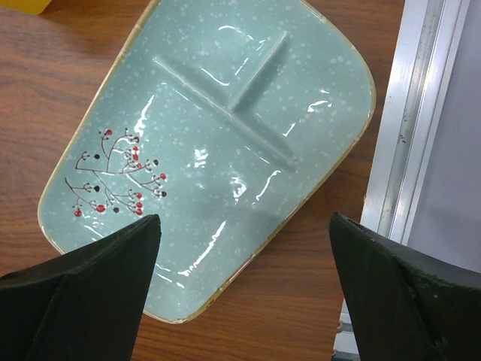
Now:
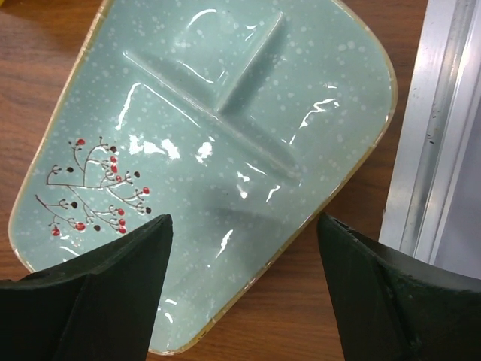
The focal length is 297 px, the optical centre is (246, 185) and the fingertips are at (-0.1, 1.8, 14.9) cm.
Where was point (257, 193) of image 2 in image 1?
[260, 178]
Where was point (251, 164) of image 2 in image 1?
[256, 154]
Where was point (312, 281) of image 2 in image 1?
[304, 258]
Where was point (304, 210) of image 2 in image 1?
[300, 192]
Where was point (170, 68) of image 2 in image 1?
[191, 71]
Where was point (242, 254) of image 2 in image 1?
[247, 231]
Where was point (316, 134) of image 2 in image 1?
[311, 130]
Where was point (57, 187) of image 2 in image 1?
[84, 172]
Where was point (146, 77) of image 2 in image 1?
[171, 78]
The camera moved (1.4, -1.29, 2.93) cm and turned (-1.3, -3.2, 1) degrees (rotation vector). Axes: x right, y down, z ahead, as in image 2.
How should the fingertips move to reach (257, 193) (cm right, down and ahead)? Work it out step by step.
Same point in image 1: (260, 178)
Lens distortion: small
Without the rotation = (260, 178) rotated by (1.3, 3.2, -1) degrees = (277, 171)
Parallax in y = 171 − 193 = -22 px
Pixels from centre = 171 − 185 = -14 px
Depth = (focal length × move down − pixels from centre × move ahead) / parallax = (297 × (-1.29) − (-14) × 2.93) / (-22) = (-383.13 − (-41.02)) / (-22) = -342.11 / (-22) = 15.6 cm
Right of the camera = (x − centre x) × depth / focal length = (257 − 246) × 15.6 / 297 = 0.6 cm
Down from the camera = (y − centre y) × depth / focal length = (193 − 185) × 15.6 / 297 = 0.4 cm
Offset = (right, down, depth) − fingertips = (0.6, 0.4, 15.6) − (-0.1, 1.8, 14.9) = (0.7, -1.4, 0.7) cm
Between the fingers? maybe
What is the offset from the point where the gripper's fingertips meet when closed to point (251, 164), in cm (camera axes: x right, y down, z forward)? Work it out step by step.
Same point in image 1: (256, 154)
Lens distortion: small
Without the rotation = (256, 154) rotated by (1.3, 3.2, -1) degrees = (272, 147)
Parallax in x = 272 − 251 = 21 px
Pixels from centre = 272 − 246 = 26 px
Depth = (focal length × move right − pixels from centre × move ahead) / parallax = (297 × 1.4 − 26 × 2.93) / 21 = (415.8 − 76.18) / 21 = 339.62 / 21 = 16.2 cm
Right of the camera = (x − centre x) × depth / focal length = (251 − 246) × 16.2 / 297 = 0.3 cm
Down from the camera = (y − centre y) × depth / focal length = (164 − 185) × 16.2 / 297 = -1.1 cm
Offset = (right, down, depth) − fingertips = (0.3, -1.1, 16.2) − (-0.1, 1.8, 14.9) = (0.4, -2.9, 1.3) cm
Between the fingers? no
